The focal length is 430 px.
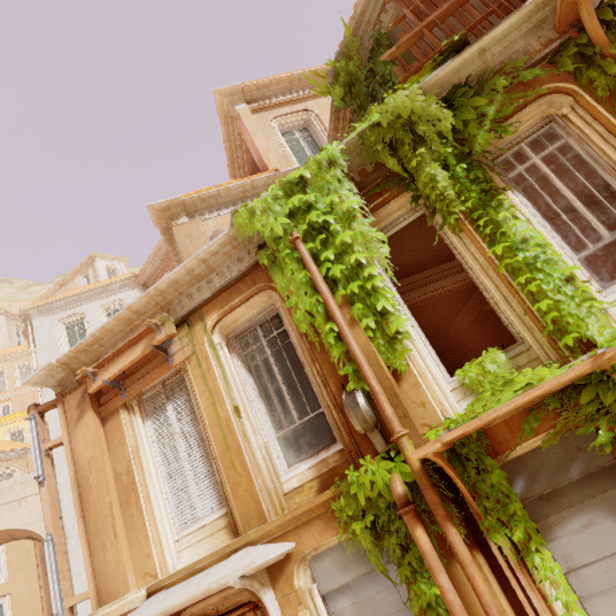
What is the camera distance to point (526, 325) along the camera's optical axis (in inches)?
224

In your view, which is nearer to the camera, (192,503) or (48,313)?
(192,503)

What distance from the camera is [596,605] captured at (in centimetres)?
465

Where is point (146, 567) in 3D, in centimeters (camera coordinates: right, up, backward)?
(-265, -428, -705)

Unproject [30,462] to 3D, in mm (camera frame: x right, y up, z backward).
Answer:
(-19241, -10703, -29830)

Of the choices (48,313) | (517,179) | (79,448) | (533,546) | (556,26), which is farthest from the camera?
(48,313)

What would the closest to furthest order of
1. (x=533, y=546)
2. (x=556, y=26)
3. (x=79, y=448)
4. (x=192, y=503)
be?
(x=533, y=546) < (x=556, y=26) < (x=192, y=503) < (x=79, y=448)

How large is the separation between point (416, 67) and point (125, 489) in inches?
345

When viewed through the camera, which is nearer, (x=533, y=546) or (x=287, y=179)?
(x=533, y=546)

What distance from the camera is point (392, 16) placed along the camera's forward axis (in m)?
9.05

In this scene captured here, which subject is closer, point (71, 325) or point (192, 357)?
point (192, 357)

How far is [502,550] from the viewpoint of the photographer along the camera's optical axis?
496 centimetres

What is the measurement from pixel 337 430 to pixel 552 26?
21.8ft

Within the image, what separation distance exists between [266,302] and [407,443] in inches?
140

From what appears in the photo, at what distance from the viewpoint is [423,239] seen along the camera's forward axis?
9.33 m

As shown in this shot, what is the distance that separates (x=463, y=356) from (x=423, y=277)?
635cm

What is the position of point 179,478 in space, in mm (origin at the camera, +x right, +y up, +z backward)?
(-2272, -3014, -7570)

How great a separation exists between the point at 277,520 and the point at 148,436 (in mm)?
3288

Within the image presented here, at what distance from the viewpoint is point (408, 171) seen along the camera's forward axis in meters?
6.81

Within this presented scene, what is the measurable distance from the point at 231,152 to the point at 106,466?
1165cm

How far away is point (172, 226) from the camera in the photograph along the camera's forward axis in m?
11.4

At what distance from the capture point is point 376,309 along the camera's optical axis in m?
6.20

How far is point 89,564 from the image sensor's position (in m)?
7.38
